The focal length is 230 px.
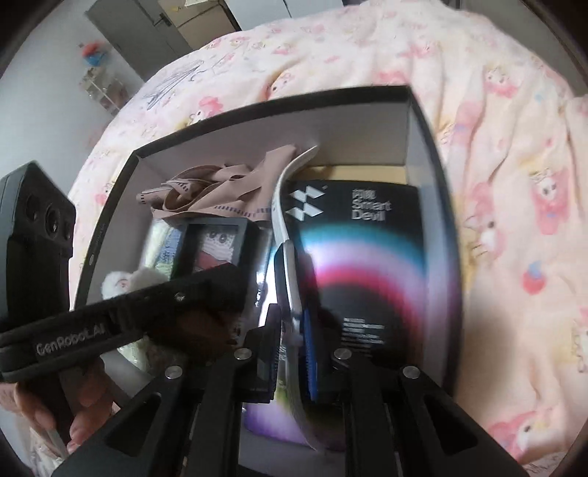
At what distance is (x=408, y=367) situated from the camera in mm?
66

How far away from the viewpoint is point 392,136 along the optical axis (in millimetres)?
149

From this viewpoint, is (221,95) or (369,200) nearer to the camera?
(369,200)

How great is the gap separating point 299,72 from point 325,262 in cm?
30.9

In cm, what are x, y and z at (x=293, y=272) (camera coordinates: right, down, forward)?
(0.1, 1.2, 12.5)

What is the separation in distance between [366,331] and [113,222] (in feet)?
0.840

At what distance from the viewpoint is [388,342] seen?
0.362ft

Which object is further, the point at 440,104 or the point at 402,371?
the point at 440,104

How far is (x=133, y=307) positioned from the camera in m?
0.064

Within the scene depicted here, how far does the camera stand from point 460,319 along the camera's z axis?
0.063 meters

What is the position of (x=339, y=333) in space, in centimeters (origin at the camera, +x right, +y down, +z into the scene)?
(2.7, 4.6, 12.0)

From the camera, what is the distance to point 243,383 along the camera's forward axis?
66 millimetres

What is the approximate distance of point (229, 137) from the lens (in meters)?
0.175

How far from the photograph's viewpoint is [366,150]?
170 millimetres

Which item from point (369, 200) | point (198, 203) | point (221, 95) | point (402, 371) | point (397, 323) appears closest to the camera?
point (402, 371)

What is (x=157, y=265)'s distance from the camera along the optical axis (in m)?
0.203

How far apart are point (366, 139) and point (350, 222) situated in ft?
0.253

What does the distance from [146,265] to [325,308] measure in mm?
194

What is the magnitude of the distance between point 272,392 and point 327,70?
1.156ft

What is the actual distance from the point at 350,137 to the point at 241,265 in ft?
0.422

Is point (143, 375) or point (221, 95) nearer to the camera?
point (143, 375)

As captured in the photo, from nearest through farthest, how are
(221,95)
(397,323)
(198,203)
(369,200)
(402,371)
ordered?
(402,371)
(397,323)
(369,200)
(198,203)
(221,95)

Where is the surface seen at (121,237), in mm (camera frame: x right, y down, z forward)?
(-187, -15, 198)
